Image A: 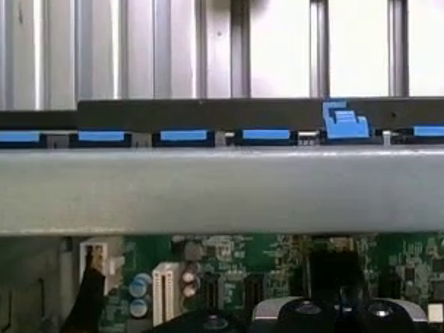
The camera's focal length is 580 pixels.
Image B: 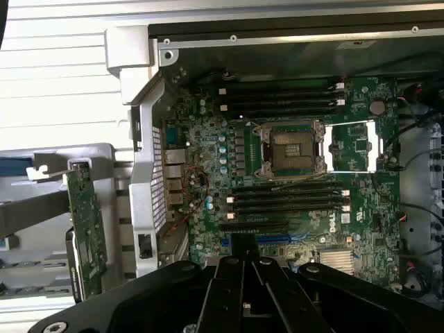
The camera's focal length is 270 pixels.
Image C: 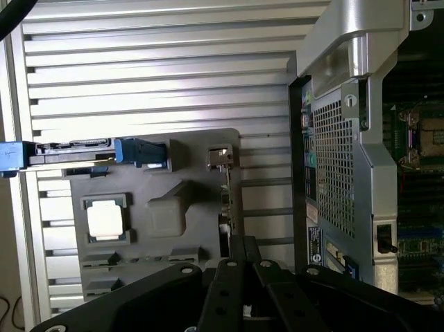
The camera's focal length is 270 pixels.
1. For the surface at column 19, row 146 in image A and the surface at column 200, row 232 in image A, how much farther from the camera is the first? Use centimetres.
The surface at column 19, row 146 in image A is 2.4 cm farther back.
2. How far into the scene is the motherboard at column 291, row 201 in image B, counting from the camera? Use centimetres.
Looks like 35.8 cm.
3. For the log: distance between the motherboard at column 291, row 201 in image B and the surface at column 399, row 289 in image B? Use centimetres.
That's roughly 19.5 cm.
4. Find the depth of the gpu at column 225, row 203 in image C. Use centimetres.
I'd say 27.8 cm.
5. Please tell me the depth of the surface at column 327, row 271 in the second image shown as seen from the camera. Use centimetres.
I'd say 10.4 cm.
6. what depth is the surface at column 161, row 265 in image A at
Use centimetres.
27.4 cm from the camera.
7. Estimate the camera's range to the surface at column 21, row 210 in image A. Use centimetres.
I'd estimate 12.3 cm.
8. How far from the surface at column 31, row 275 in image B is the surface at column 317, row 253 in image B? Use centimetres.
I'd say 39.3 cm.
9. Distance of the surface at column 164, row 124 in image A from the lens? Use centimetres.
That's 27.7 cm.
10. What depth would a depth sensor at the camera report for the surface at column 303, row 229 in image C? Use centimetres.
Close to 33.8 cm.
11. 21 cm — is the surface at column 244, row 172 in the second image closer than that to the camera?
no
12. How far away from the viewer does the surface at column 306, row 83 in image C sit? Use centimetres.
The depth is 30.7 cm.
